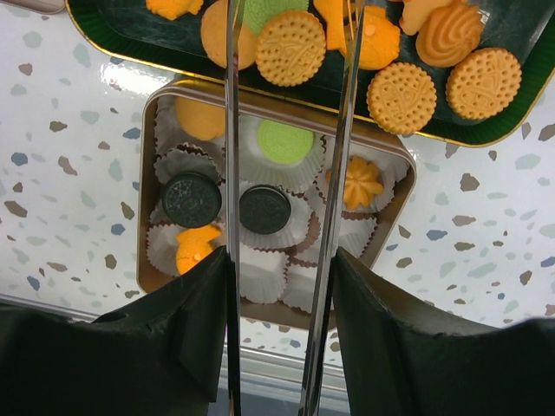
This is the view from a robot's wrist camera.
what depth is the green cookie seen at (284, 141) at
Use cm. Round it. Tell me briefly. 26 centimetres.
What's the depth to the spot at (123, 211) (cm)? Round it. Tell me briefly. Depth: 32 centimetres.
Estimate how far from the lens the spot at (329, 68) is. Use cm. Round it. Answer in a sentence. That's 24 centimetres.
How much is the distance from the spot at (139, 14) to the green cookie seen at (284, 141) (cm)? Round it. Tell me briefly. approx 13 centimetres
Check: the spot at (401, 135) nearer than 20 centimetres to camera? Reply YES or NO. NO
